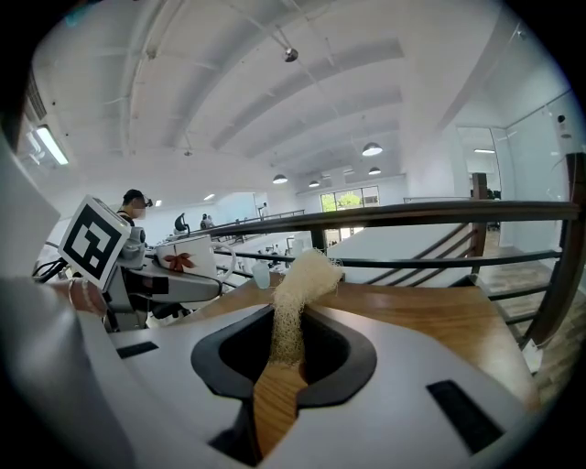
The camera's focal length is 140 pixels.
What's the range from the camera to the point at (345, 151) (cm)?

414.9

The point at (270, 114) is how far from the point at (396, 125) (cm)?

343.0

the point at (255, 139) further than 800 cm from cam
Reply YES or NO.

NO

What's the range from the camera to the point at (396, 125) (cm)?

265.3

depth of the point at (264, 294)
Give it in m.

0.558

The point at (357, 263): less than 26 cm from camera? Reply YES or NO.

NO

